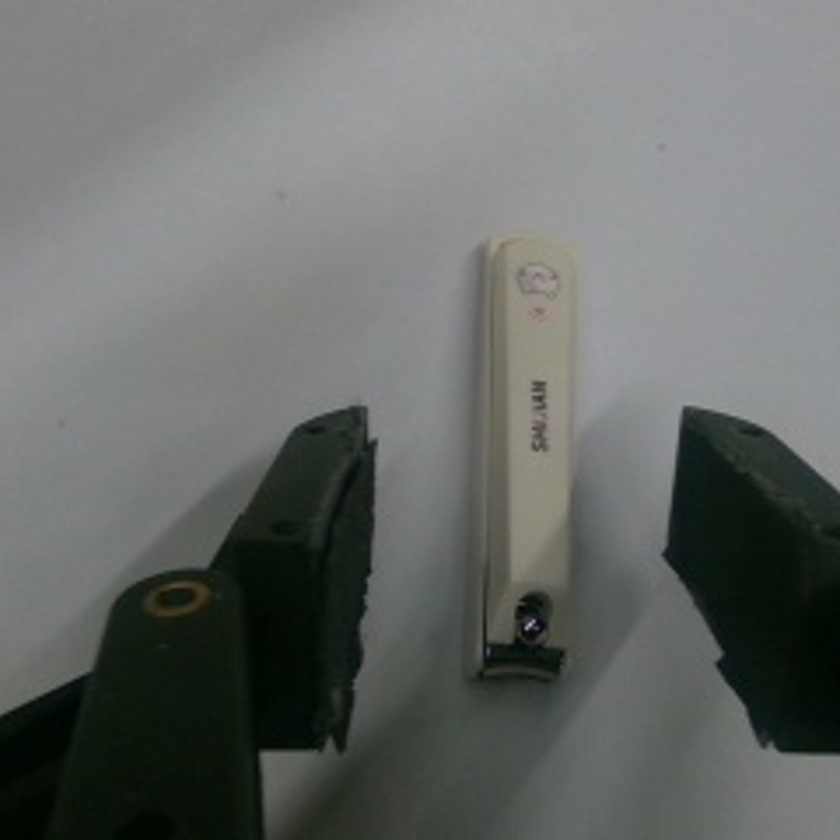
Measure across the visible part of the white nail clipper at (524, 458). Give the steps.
Real size ≈ 1.3 cm
Endpoints: (482, 458), (573, 459)
Size in pixels = √((573 - 482)² + (459 - 458)²) = 91 px
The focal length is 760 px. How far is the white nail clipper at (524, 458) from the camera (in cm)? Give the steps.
Depth = focal length · real size / size in pixels = 760 · 1.3 / 91 = 10.9 cm
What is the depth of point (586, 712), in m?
0.11
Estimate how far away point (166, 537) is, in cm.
10.9
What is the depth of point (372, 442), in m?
0.12
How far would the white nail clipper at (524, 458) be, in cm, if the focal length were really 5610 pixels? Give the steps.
Depth = focal length · real size / size in pixels = 5610 · 1.3 / 91 = 80.1 cm
